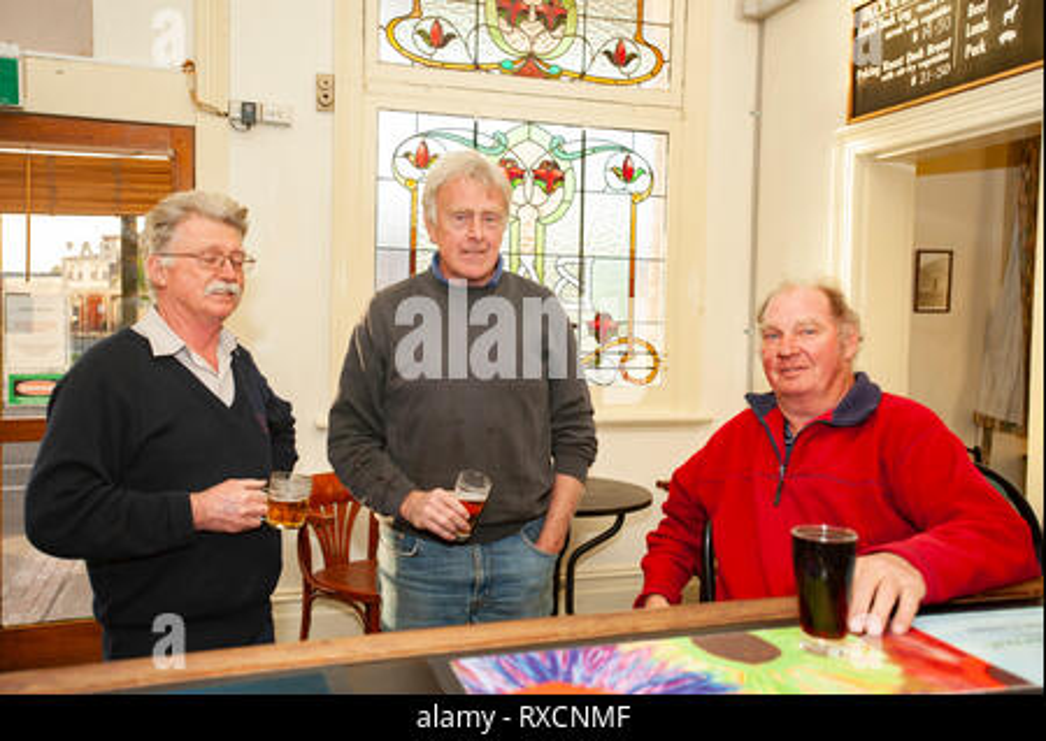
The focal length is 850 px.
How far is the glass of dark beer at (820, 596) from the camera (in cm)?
99.7
